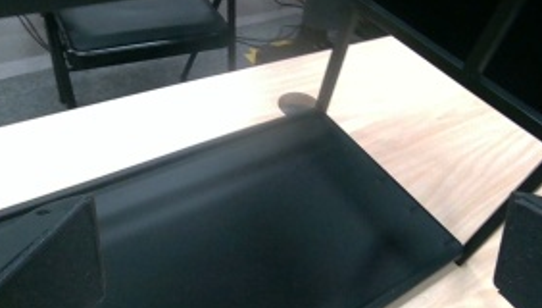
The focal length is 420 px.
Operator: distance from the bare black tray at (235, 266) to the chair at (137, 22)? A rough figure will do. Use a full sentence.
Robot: The straight-line distance between the bare black tray at (235, 266) and the chair at (137, 22) is 85 cm.
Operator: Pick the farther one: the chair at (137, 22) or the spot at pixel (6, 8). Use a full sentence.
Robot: Out of the chair at (137, 22) and the spot at pixel (6, 8), the one further from the camera is the chair at (137, 22).
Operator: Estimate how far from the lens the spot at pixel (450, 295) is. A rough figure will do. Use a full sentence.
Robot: The scene depth at the spot at pixel (450, 295) is 31 cm.
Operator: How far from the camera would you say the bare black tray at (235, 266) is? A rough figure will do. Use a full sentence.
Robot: The distance between the camera and the bare black tray at (235, 266) comes out to 29 cm.
